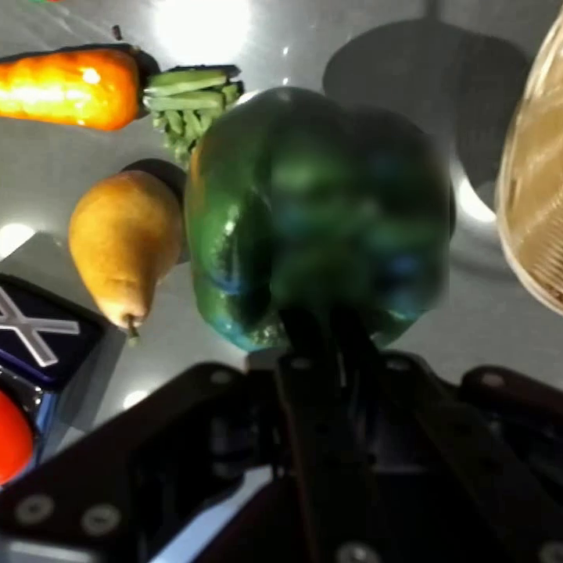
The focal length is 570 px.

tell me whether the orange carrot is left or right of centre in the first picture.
Left

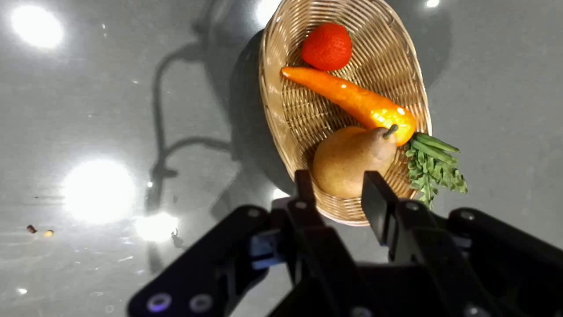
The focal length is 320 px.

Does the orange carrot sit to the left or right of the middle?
Right

